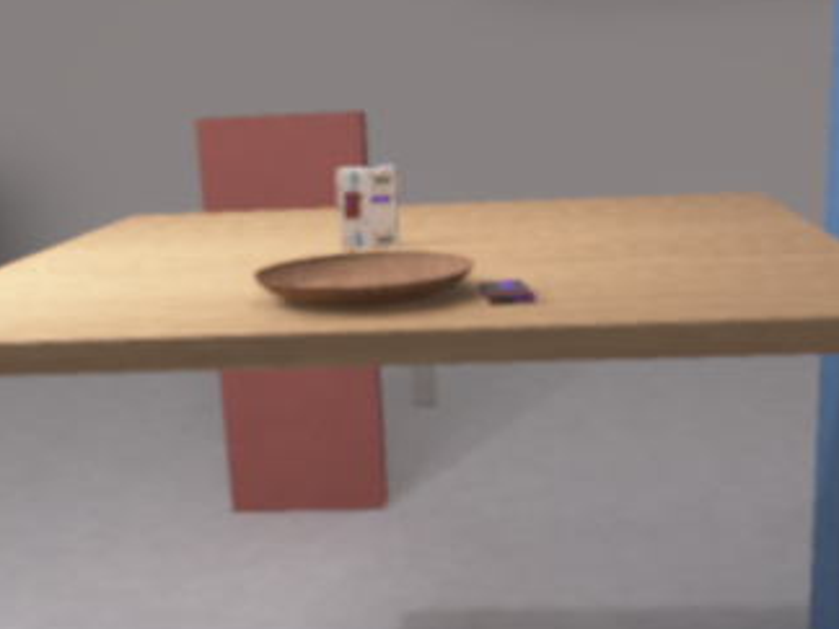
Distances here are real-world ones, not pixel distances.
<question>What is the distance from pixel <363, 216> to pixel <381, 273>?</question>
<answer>roughly 22.1 centimetres</answer>
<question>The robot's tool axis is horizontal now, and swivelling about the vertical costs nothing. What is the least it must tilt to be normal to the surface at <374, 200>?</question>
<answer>roughly 0 degrees</answer>
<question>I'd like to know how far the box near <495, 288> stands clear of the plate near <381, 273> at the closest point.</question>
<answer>roughly 1.2 centimetres</answer>
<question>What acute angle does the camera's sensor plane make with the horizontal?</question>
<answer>roughly 79 degrees</answer>
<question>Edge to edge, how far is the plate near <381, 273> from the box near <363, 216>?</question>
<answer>roughly 19.2 centimetres</answer>
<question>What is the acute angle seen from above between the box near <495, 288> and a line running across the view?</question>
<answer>roughly 85 degrees</answer>
